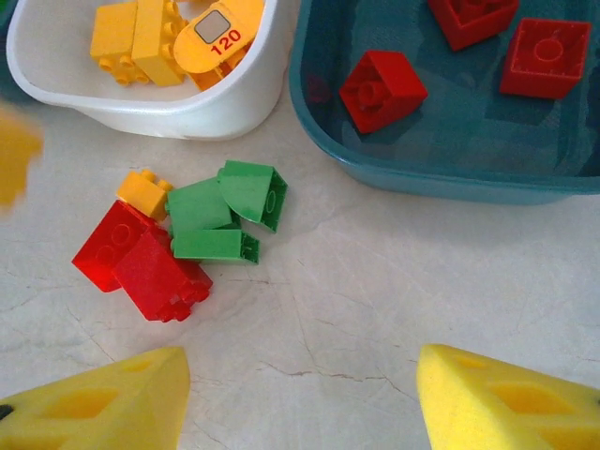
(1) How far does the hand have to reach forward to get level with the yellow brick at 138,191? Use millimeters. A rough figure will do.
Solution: 150 mm
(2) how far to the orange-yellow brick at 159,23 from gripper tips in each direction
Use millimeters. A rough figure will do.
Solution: left 89 mm, up 85 mm and forward 196 mm
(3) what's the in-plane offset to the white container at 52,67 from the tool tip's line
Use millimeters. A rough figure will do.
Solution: left 157 mm and up 60 mm
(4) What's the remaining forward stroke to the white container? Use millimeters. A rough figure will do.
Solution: 184 mm
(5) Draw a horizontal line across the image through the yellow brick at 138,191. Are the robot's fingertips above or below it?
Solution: below
